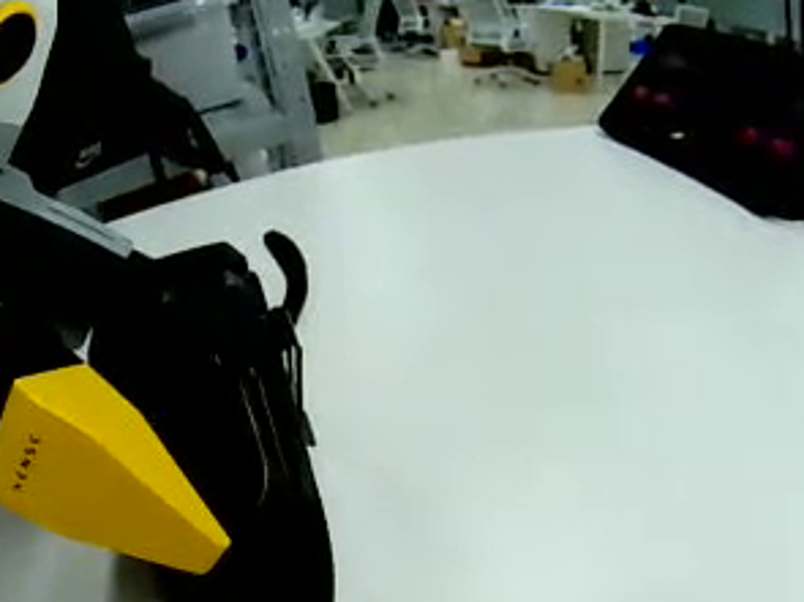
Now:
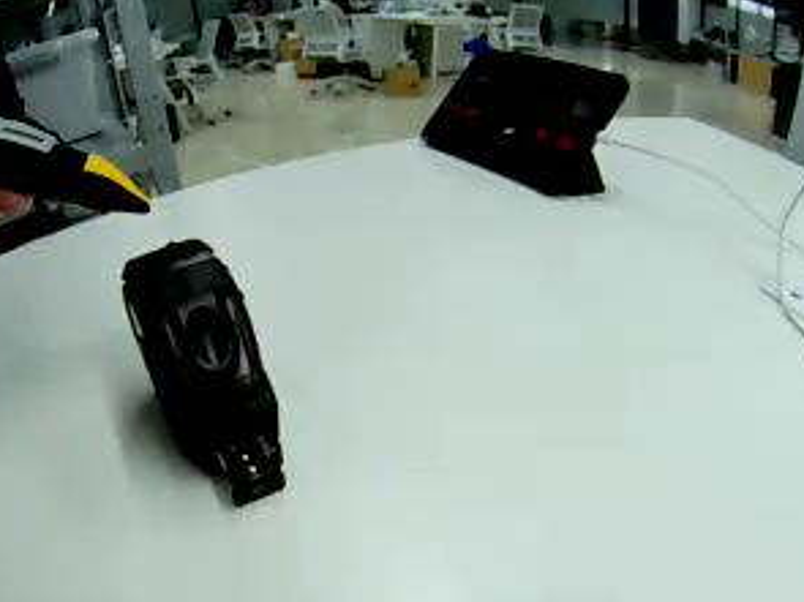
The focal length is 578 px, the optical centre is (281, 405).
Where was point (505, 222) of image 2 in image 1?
[714, 248]
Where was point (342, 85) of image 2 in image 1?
[506, 76]
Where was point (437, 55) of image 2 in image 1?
[603, 52]
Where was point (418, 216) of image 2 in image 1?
[600, 227]
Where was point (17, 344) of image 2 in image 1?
hidden
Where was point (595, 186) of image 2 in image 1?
out of view
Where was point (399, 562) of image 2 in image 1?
out of view
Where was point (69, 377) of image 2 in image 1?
hidden
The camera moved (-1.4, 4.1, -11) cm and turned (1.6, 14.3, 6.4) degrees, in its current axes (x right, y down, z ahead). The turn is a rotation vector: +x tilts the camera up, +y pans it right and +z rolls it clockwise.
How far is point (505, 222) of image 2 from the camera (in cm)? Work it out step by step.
Same point in image 1: (714, 248)
Lens distortion: too large to triangulate
Depth ≈ 39.5 cm
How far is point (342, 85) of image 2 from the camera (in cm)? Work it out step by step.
Same point in image 1: (506, 76)
Lens distortion: too large to triangulate
Depth ≈ 389.9 cm
